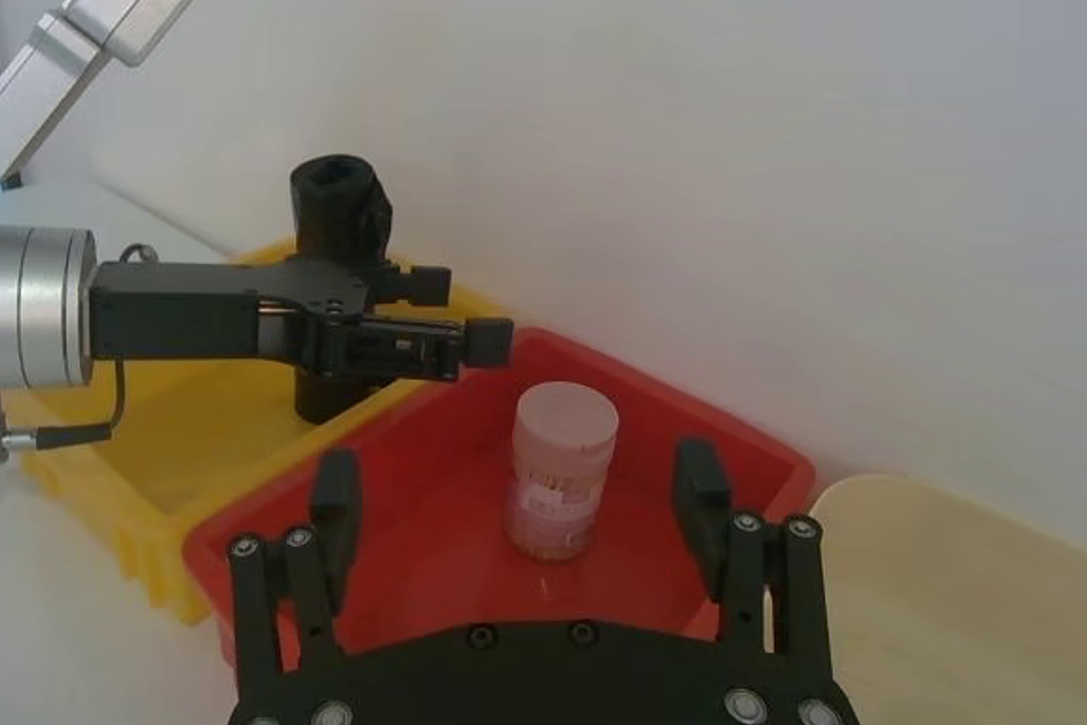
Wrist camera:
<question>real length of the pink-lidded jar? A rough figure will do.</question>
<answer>About 3 in, I think.</answer>
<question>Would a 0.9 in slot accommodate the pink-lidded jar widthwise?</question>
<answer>no</answer>
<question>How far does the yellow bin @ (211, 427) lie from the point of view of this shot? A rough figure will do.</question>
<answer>It's about 17 in away.</answer>
